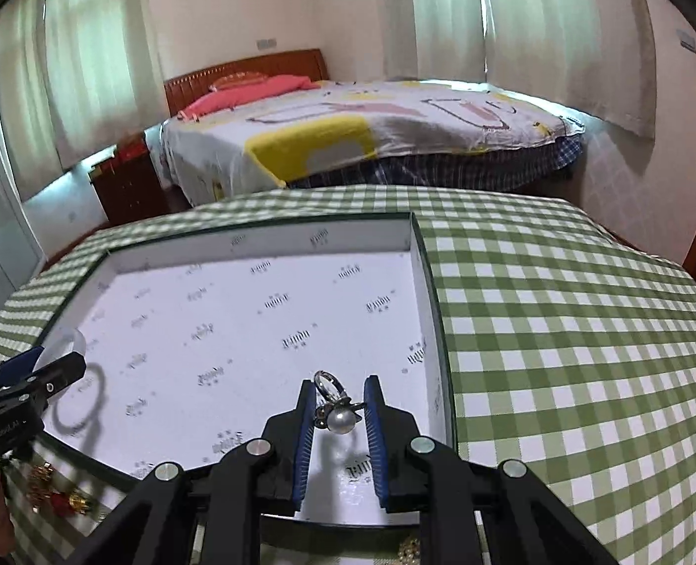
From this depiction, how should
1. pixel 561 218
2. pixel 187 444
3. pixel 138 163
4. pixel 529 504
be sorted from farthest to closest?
1. pixel 138 163
2. pixel 561 218
3. pixel 187 444
4. pixel 529 504

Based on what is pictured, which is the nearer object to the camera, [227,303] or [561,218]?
[227,303]

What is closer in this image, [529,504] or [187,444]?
[529,504]

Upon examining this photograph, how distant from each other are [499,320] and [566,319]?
0.195ft

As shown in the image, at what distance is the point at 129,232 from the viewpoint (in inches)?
14.77

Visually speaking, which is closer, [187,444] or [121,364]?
[187,444]

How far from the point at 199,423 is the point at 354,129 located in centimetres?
48.2

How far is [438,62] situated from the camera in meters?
1.353

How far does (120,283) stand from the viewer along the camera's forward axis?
271 millimetres

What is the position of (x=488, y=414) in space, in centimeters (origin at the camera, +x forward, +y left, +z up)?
(13.8, -7.6, -6.8)

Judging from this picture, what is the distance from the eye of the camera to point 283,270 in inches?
9.76

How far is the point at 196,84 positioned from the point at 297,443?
2602 mm

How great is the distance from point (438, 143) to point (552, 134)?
0.701m

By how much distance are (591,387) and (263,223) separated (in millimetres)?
276

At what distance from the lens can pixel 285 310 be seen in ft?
0.691

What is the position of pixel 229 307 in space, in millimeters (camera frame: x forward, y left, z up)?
(219, 89, -18)

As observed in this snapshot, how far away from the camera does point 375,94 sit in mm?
891

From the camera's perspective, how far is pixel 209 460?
127 millimetres

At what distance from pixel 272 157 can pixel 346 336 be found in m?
0.345

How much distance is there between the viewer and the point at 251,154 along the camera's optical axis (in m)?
0.406

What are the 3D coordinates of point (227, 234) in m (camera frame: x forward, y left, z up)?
(0.256, 0.107, 0.045)

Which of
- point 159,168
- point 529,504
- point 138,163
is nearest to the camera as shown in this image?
point 529,504

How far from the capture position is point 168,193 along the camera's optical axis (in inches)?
78.90
